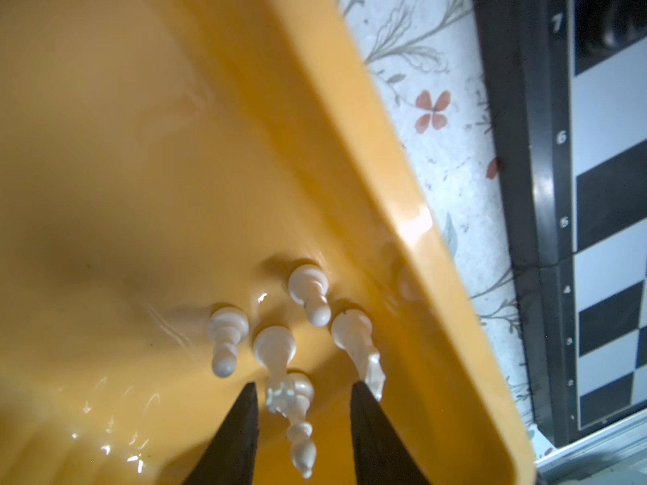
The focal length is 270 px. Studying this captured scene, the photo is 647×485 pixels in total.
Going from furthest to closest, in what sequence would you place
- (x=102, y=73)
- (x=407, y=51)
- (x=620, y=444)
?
(x=620, y=444)
(x=407, y=51)
(x=102, y=73)

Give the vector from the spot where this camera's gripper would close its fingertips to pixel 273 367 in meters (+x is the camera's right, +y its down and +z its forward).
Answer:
(-0.012, -0.006, 0.010)

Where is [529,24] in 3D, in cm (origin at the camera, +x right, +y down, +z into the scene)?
(5.7, -5.7, 8.1)

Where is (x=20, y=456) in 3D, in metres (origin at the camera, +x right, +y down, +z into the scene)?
(-0.116, 0.076, 0.095)

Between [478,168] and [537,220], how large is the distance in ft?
0.093

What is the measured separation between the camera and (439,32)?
0.090m

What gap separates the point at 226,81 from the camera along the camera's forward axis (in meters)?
0.077

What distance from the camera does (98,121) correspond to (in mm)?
74

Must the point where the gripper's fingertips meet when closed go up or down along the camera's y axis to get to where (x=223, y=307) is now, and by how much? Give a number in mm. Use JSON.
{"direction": "up", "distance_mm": 27}

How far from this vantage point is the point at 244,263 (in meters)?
0.100

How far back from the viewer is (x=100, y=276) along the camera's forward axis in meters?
0.090

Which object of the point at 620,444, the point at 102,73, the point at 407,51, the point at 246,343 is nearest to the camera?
the point at 102,73

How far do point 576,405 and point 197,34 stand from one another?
0.797 ft

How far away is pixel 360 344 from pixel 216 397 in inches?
2.83

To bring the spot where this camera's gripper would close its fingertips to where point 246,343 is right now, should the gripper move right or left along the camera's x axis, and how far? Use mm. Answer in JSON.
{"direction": "left", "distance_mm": 25}

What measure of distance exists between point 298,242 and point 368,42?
0.065 metres

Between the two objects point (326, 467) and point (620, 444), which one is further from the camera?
point (620, 444)

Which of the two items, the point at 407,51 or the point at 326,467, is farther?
the point at 326,467

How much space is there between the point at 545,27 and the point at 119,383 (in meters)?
0.187

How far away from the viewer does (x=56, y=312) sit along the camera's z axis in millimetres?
91

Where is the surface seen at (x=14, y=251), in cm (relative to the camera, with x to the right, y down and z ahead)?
(-10.1, 0.3, 8.1)

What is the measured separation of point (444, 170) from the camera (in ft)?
0.357

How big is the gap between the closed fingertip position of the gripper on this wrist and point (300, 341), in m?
0.028

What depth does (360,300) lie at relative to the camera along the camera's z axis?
11.8 cm

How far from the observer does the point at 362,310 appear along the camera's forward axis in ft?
0.394

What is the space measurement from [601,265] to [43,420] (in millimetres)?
240

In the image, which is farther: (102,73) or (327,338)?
(327,338)
